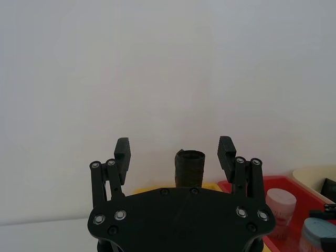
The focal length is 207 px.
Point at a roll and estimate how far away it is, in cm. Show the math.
Location: (189, 168)
Opposite edges: (175, 168), (203, 168)
Span in the image = 203 - 175 = 28 px
True span ~ 4.6 cm
Depth = focal length * true span / span in the image = 207 * 4.6 / 28 = 34.0 cm
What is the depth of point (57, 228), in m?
0.428
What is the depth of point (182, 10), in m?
0.389
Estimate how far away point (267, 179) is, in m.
0.489
